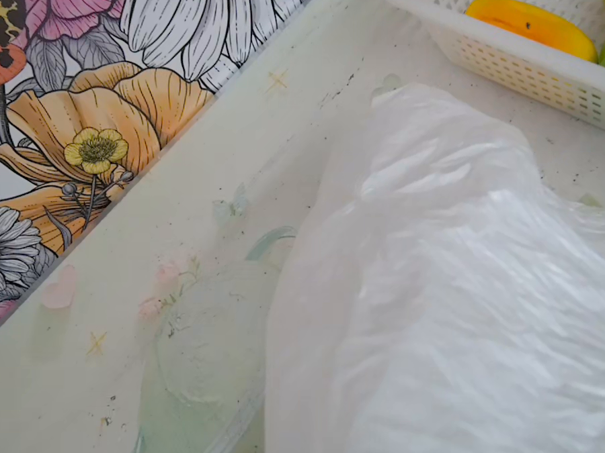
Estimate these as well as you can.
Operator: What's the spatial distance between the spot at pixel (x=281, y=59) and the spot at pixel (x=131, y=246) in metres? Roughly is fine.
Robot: Estimated: 0.26 m.
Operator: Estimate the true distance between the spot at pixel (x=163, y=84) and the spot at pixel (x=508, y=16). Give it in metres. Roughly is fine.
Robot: About 0.38 m, straight-line.
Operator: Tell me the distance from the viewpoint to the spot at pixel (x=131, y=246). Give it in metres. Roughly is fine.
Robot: The depth is 0.53 m.
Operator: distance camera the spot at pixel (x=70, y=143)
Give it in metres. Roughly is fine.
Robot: The spot at pixel (x=70, y=143) sits about 0.53 m away.
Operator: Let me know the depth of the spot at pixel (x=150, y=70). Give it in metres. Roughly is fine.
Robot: It's about 0.53 m away.
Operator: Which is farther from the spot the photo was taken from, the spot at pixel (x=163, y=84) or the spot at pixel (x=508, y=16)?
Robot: The spot at pixel (x=163, y=84).
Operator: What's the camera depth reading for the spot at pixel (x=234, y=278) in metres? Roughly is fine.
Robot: Somewhere near 0.45 m.
